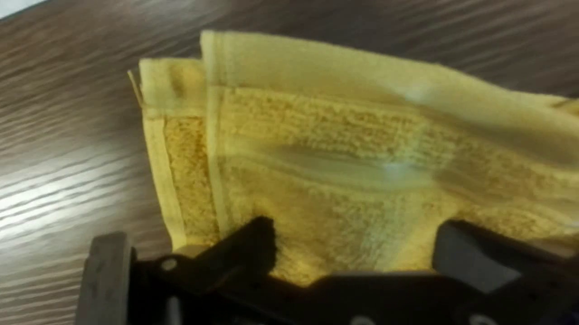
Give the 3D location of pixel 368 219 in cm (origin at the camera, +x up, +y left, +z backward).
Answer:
(-2.2, -3.1, -13.2)

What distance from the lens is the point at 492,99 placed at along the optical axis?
0.372 feet

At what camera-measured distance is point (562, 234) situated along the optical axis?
0.413 feet

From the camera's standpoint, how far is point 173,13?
0.390 feet

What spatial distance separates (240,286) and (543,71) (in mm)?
124

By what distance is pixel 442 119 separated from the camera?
0.119 m

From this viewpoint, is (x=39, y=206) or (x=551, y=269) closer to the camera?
(x=551, y=269)

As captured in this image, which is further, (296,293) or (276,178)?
(276,178)

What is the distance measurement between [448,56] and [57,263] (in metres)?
0.201

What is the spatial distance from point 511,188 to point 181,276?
119 millimetres

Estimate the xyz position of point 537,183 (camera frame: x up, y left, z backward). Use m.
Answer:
(-0.008, -0.090, -0.121)

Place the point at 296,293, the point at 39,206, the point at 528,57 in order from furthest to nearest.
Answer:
the point at 39,206
the point at 528,57
the point at 296,293

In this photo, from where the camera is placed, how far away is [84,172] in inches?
5.75

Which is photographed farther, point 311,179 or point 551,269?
point 311,179

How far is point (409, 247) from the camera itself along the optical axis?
137 millimetres

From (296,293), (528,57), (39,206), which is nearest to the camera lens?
(296,293)

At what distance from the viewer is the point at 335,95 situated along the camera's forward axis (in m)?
0.120

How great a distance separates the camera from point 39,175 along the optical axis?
5.83 inches

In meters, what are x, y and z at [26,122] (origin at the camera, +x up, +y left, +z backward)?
(0.017, 0.110, -0.139)

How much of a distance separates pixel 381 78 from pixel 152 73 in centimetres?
8.3

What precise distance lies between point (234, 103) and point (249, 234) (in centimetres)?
4.9

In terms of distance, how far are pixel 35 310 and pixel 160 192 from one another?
121 mm

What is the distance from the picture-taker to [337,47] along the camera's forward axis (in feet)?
0.373
